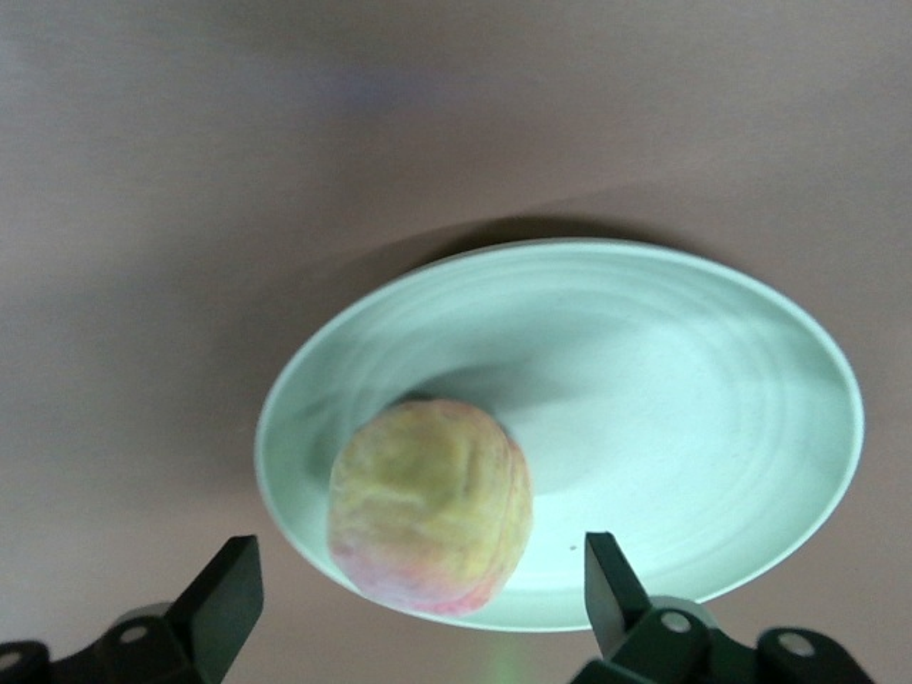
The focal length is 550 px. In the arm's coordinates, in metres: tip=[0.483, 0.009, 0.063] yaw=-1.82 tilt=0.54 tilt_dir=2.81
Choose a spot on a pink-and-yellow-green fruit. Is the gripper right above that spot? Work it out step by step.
Pink-and-yellow-green fruit: pixel (432, 506)
Going straight down, the gripper lands at: (430, 475)
Offset right in the image ~ 0.002 m
Offset up in the image ~ -0.007 m
Image right, in the arm's axes = (cos(yaw), sin(yaw)) = (cos(-1.82), sin(-1.82)) = (-0.247, -0.969)
Image up, in the arm's axes = (-sin(yaw), cos(yaw)) = (0.969, -0.247)
Move = offset right * image right + offset up * image up = 0.002 * (-0.247, -0.969) + (-0.007) * (0.969, -0.247) = (-0.007, 0.000) m
Target = tip + move = (0.483, 0.009) + (-0.007, 0.000) = (0.476, 0.009) m
Length of the move = sqrt((-0.007)**2 + 0.000**2) = 0.007 m
Lined up (within 0.02 m)? 0.007 < 0.02, so yes
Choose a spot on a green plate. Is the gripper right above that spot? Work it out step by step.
Green plate: pixel (684, 415)
Going straight down, the gripper lands at: (430, 475)
Offset right in the image ~ 0.097 m
Offset up in the image ~ -0.007 m (measured parallel to the ground, though from here the point appears above the landing spot)
Image right, in the arm's axes = (cos(yaw), sin(yaw)) = (cos(-1.82), sin(-1.82)) = (-0.247, -0.969)
Image up, in the arm's axes = (-sin(yaw), cos(yaw)) = (0.969, -0.247)
Move = offset right * image right + offset up * image up = 0.097 * (-0.247, -0.969) + (-0.007) * (0.969, -0.247) = (-0.031, -0.092) m
Target = tip + move = (0.483, 0.009) + (-0.031, -0.092) = (0.452, -0.083) m
Length of the move = sqrt((-0.031)**2 + (-0.092)**2) = 0.097 m
Lined up (within 0.02 m)? 0.097 >= 0.02, so no
